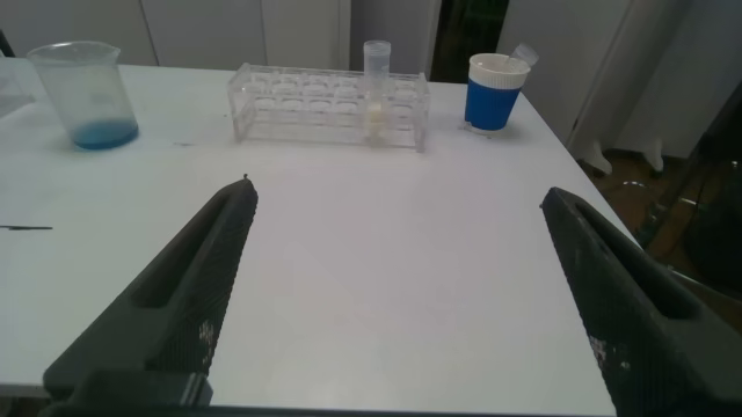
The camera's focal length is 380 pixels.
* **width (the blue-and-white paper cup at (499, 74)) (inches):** 2.6
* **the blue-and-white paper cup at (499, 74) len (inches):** 4.0
